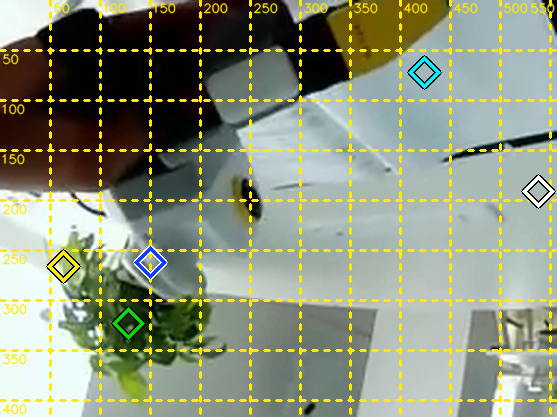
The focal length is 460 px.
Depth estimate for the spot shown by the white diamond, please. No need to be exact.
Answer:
around 409 mm
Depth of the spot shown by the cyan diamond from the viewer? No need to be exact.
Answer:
around 287 mm
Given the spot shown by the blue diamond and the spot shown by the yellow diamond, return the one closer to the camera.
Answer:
the spot shown by the blue diamond
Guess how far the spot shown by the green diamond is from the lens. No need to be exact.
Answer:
around 878 mm
